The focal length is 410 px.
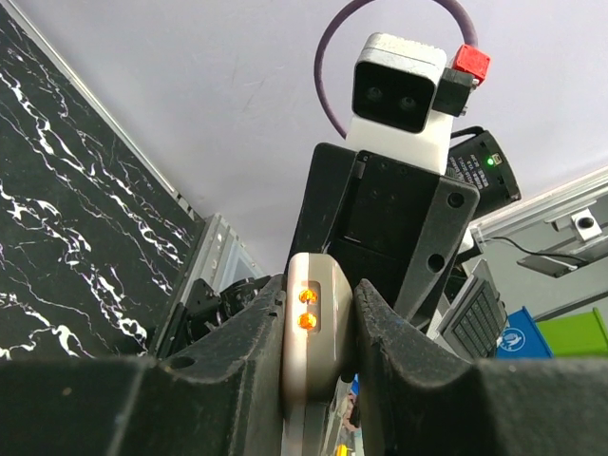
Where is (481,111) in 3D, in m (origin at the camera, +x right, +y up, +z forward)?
(0.312, 0.204, 0.703)

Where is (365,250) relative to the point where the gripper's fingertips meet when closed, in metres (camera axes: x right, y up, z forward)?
(0.027, 0.007, 0.075)

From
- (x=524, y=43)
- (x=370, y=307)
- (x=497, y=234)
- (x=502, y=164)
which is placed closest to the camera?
(x=370, y=307)

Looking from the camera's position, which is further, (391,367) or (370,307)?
(370,307)

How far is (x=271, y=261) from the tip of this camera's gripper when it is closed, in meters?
0.76

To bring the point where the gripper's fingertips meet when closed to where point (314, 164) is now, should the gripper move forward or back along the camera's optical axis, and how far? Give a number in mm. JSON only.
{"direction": "forward", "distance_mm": 64}

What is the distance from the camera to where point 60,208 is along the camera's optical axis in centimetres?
49.8

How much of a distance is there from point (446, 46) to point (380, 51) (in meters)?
0.52

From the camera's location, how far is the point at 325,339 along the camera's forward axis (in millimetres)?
112

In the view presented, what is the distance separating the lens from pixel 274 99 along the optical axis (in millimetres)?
694

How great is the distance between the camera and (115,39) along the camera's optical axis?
65.1cm

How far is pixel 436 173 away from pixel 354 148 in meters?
0.05

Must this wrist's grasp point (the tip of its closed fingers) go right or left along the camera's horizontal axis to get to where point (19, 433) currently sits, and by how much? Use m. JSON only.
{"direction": "left", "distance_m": 0.028}

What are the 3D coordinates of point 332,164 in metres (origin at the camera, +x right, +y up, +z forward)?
(0.015, 0.033, 0.212)

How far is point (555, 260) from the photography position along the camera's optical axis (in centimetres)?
63.5

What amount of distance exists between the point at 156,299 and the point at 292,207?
33.4cm

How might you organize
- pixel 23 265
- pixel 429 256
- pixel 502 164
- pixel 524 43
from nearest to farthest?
1. pixel 429 256
2. pixel 502 164
3. pixel 23 265
4. pixel 524 43

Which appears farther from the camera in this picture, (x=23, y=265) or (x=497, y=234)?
(x=497, y=234)

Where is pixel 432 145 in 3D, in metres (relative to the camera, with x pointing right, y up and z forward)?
(0.070, 0.045, 0.219)

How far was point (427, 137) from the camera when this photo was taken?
22.0 cm

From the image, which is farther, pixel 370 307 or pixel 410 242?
pixel 410 242

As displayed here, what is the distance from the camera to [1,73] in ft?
1.68

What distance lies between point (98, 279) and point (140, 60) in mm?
369

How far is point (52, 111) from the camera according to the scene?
56.0 cm

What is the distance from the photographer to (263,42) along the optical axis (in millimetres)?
644

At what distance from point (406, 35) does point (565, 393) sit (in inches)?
27.19

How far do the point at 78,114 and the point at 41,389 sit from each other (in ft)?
2.18
